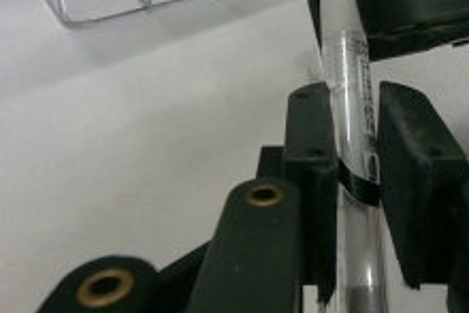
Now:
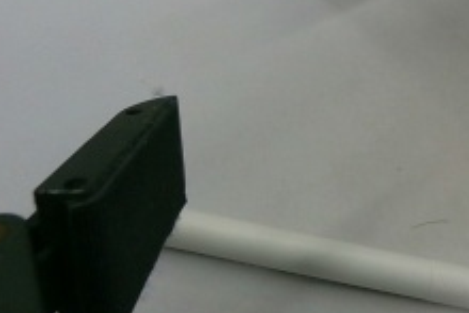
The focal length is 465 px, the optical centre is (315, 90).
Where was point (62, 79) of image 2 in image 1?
out of view
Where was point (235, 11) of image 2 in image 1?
out of view
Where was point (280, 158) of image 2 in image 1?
out of view
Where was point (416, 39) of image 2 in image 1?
[180, 101]
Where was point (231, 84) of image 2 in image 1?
out of view
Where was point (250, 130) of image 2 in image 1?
out of view
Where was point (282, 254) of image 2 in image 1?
out of view
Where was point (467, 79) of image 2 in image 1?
[224, 151]
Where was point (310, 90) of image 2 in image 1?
[17, 166]
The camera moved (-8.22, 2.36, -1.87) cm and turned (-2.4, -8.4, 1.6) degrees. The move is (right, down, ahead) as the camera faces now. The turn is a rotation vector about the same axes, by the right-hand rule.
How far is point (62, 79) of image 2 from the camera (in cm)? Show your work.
Same point in image 1: out of view, so can't triangulate
Depth by eye ≈ 19.7 cm
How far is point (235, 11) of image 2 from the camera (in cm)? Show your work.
Same point in image 1: out of view, so can't triangulate
Depth by eye ≈ 23.9 cm
